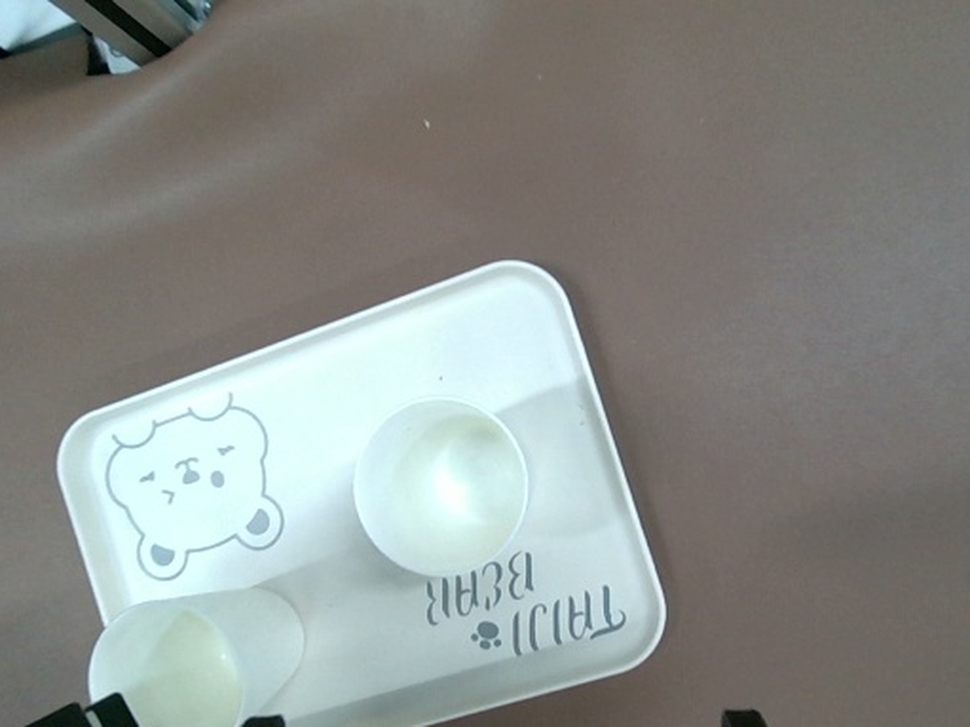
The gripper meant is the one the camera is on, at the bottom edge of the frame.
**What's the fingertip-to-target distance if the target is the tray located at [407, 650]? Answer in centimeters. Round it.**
roughly 25 cm

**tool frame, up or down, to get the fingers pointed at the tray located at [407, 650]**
down

